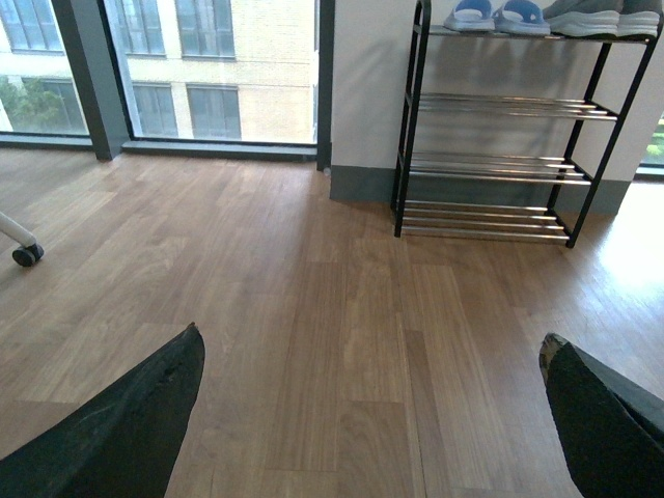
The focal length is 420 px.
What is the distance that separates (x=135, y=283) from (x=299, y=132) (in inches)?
40.13

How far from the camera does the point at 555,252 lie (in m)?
1.082

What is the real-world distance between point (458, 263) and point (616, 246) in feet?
1.537

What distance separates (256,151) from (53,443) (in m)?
1.720

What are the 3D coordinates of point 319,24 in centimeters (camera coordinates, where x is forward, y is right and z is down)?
(144.7, -4.1, -81.2)

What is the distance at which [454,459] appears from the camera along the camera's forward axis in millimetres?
601

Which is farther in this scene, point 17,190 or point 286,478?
point 17,190

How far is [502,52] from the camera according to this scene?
1.086m

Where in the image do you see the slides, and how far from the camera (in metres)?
(497, 16), 0.895 metres

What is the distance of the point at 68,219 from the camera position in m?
1.233

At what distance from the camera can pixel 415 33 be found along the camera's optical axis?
1.068 m

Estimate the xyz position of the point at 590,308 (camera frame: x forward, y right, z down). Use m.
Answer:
(0.887, 0.562, 0.116)

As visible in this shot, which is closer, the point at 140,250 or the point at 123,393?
the point at 123,393

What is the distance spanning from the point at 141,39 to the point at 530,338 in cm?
169.4

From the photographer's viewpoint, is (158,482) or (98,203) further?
(98,203)

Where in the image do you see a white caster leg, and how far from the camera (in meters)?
[23,248], 1.039 meters

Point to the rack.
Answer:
(498, 104)

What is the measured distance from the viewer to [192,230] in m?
1.177

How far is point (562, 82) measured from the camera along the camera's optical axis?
3.638 ft

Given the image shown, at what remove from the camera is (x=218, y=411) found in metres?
0.663
